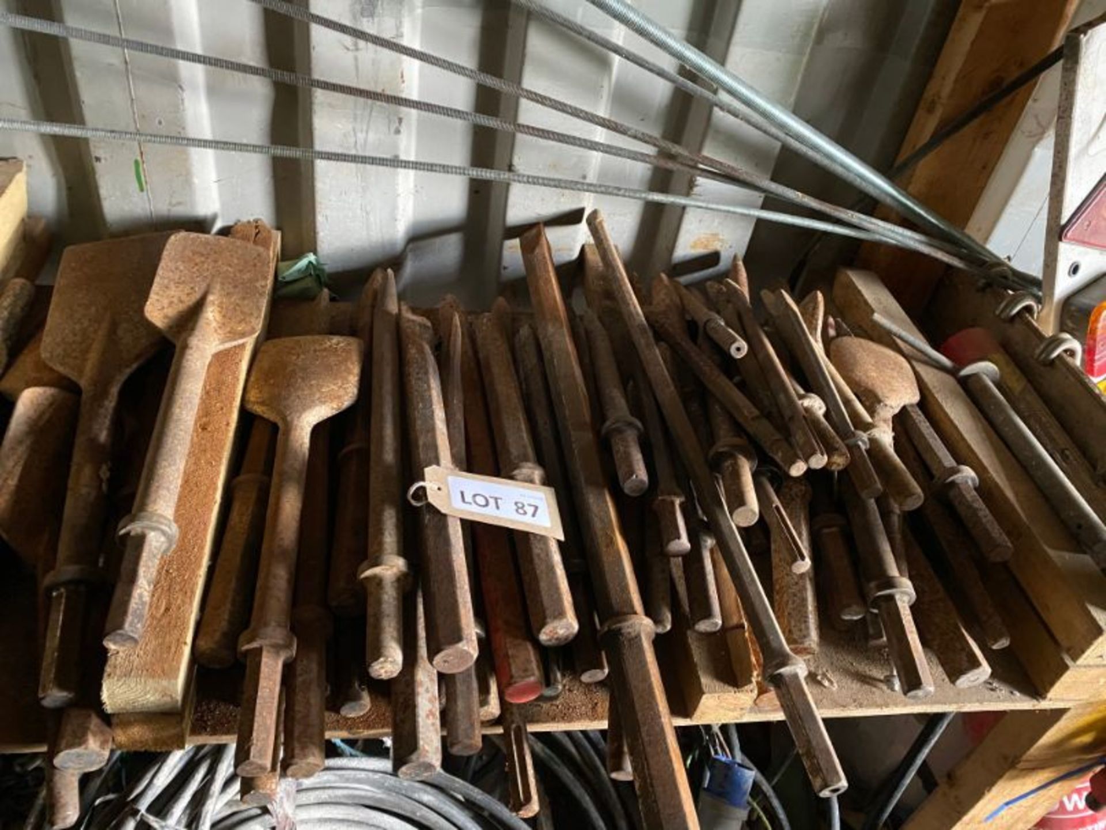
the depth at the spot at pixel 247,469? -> approx. 1.074 m
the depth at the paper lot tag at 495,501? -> approx. 1.004 m
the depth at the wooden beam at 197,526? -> approx. 0.980 m
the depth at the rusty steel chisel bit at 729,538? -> approx. 1.004 m
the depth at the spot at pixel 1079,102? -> approx. 1.187 m
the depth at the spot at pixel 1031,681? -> approx. 1.104 m
